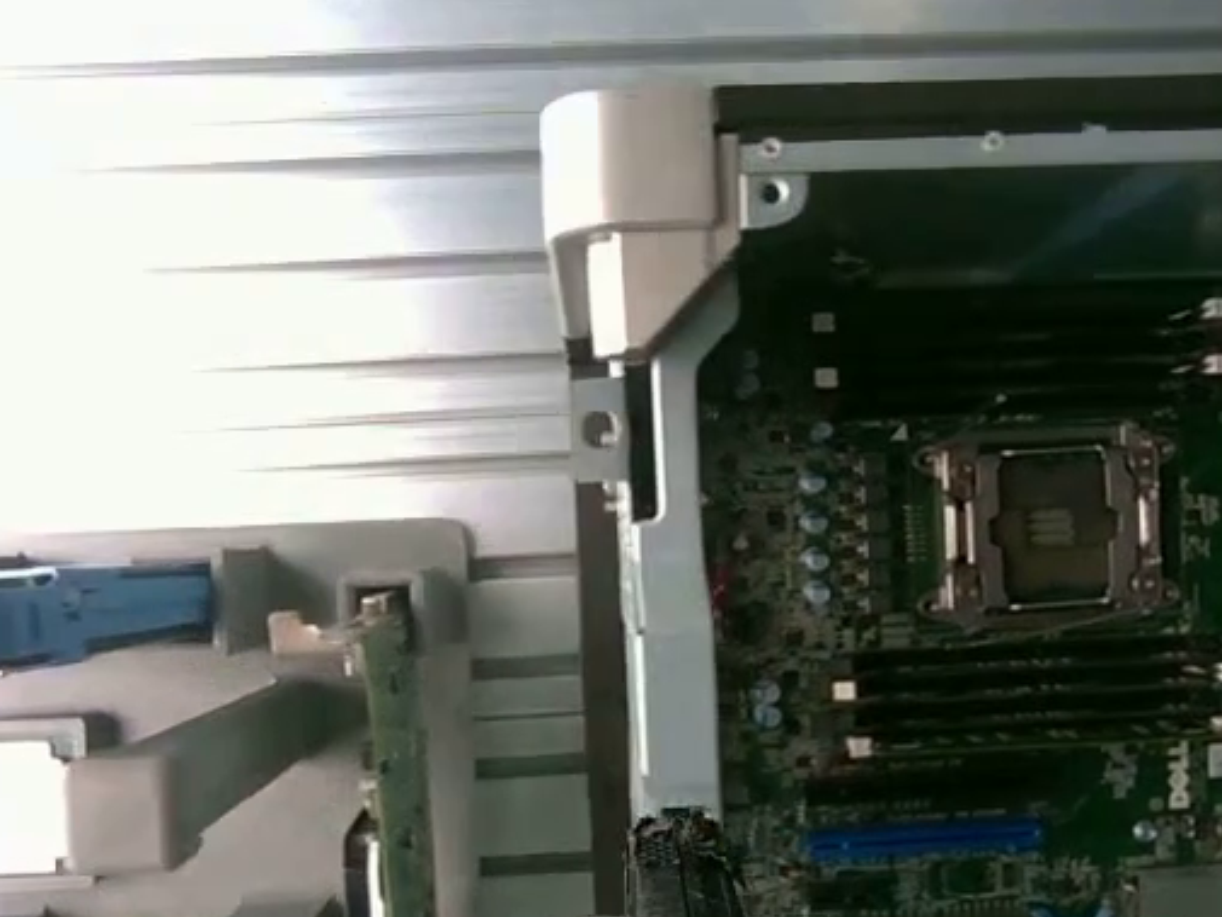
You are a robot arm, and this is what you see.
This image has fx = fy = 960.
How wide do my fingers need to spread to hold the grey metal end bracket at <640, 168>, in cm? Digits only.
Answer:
4.3
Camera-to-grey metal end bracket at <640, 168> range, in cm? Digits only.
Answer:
20.4
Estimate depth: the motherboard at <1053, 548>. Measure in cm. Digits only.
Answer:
35.9
